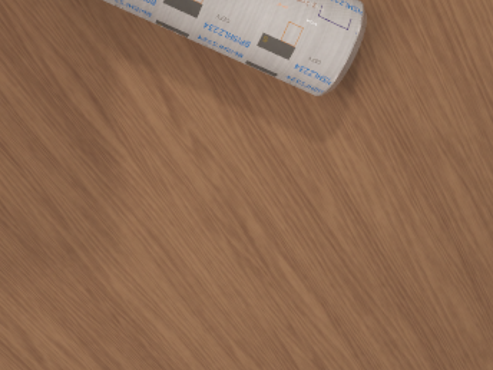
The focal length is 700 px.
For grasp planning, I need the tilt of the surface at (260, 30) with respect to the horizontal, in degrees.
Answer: 3 degrees
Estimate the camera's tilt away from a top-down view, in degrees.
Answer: 29 degrees
